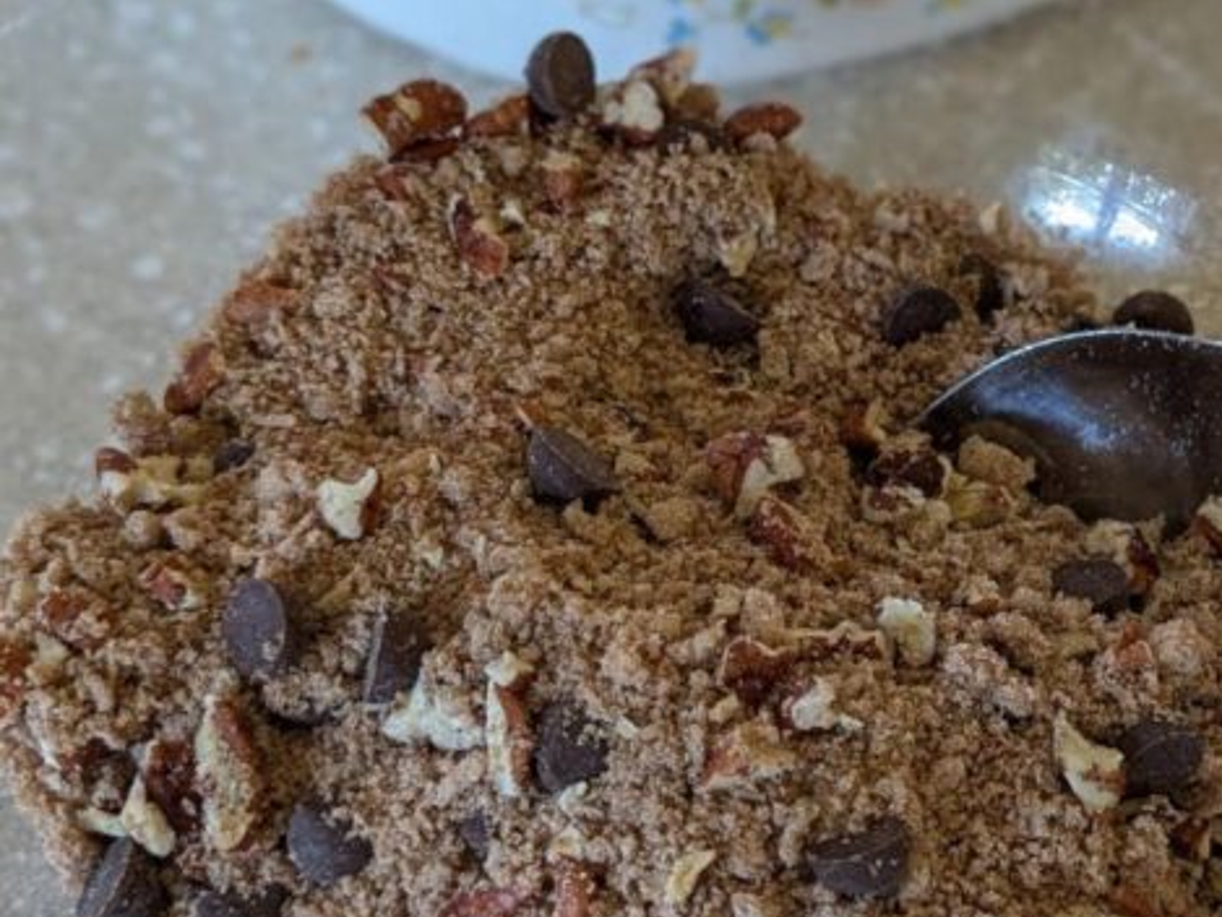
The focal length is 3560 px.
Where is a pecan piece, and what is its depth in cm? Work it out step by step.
Pixel: (227, 775)
Edges: (222, 696), (233, 850)
Span in pixels = sqrt((233 - 222)^2 + (850 - 696)^2) = 154 px
True span: about 1.6 cm
Depth = focal length * true span / span in pixels = 3560 * 1.6 / 154 = 37.0 cm
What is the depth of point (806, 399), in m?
0.40
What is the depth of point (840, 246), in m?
0.41
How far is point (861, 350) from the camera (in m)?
0.41
